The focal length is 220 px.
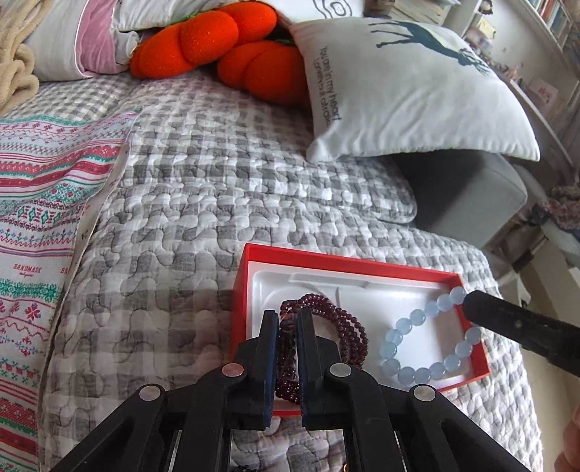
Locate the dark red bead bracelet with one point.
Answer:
(344, 323)

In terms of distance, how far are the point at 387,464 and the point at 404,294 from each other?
0.160 m

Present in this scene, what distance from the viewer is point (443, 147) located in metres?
0.328

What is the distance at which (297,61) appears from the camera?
0.410 m

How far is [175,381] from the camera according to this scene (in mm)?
139

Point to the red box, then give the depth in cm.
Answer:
[363,263], 17.4 cm

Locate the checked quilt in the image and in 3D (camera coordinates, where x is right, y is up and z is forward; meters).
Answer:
[181, 218], at (-0.096, 0.023, 0.222)

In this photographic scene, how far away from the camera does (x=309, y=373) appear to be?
0.251 ft

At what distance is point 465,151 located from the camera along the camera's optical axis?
12.59 inches

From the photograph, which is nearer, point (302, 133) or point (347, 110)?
point (347, 110)

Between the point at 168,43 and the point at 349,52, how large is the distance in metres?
0.359

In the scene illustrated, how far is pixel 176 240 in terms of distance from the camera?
0.672ft

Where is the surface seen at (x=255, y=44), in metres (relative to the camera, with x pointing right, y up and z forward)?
(-0.077, 0.428, 0.453)

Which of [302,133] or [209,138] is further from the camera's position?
[302,133]

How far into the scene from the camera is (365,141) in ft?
1.122

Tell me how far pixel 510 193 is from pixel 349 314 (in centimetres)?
39.0

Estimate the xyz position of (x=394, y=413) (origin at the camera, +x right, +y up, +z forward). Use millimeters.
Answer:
(31, -50, 63)

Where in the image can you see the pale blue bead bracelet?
(428,341)

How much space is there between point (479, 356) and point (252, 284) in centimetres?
17.9

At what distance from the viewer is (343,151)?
0.362 metres

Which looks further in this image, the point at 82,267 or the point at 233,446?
the point at 82,267
